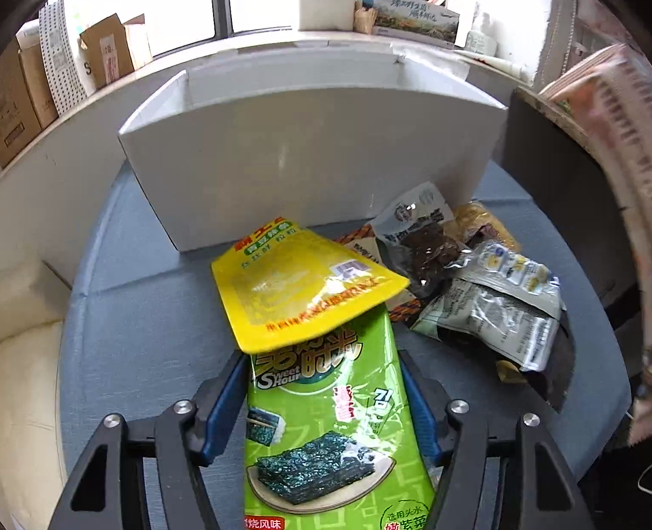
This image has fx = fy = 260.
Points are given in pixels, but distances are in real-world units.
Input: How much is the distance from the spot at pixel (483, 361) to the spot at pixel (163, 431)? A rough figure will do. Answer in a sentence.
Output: The direct distance between the spot at pixel (483, 361) and the spot at pixel (163, 431) works out to 19 cm.
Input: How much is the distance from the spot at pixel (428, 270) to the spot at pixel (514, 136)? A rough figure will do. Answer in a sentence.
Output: The direct distance between the spot at pixel (428, 270) and the spot at pixel (514, 136) works out to 69 cm.
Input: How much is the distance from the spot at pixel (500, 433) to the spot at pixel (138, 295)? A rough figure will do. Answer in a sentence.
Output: The direct distance between the spot at pixel (500, 433) and the spot at pixel (138, 295) works out to 25 cm.
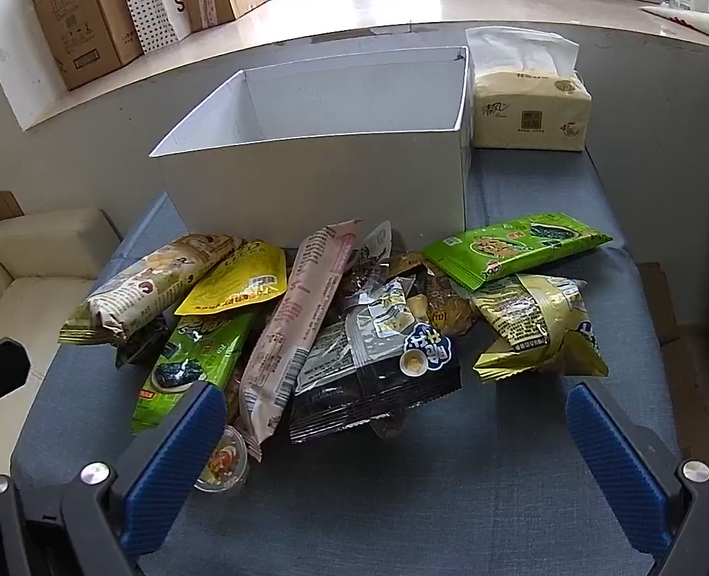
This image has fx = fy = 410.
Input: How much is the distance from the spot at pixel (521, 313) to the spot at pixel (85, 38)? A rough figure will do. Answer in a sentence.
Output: The direct distance between the spot at pixel (521, 313) and the spot at pixel (85, 38) works out to 106 cm.
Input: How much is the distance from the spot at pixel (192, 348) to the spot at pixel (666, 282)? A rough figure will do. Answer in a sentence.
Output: The direct distance between the spot at pixel (192, 348) and the spot at pixel (666, 282) works out to 84 cm.
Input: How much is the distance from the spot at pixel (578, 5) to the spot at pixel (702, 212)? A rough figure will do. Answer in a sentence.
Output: The direct distance between the spot at pixel (578, 5) and the spot at pixel (702, 212) works out to 44 cm.
